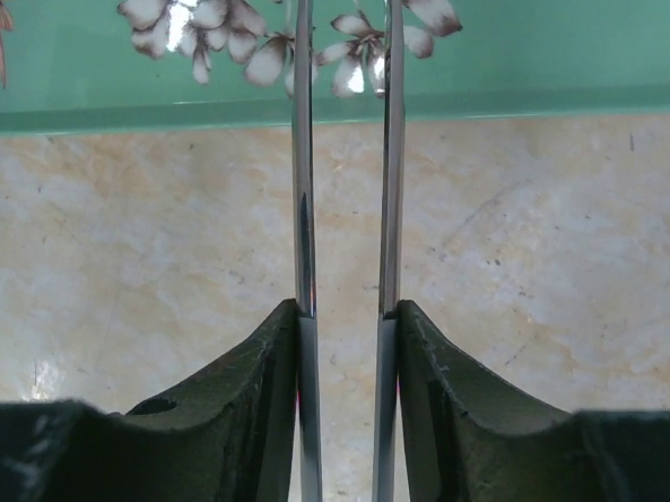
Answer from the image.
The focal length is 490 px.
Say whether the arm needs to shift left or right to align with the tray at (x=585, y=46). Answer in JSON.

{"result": "right"}

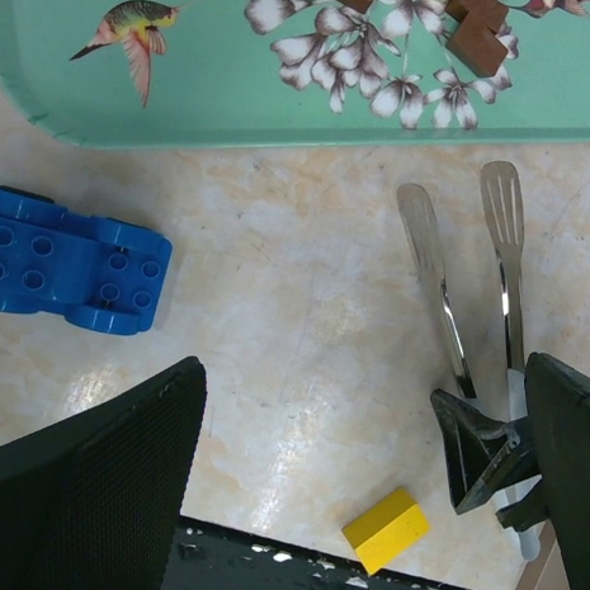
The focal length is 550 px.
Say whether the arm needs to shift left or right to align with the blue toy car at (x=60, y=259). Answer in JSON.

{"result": "left"}

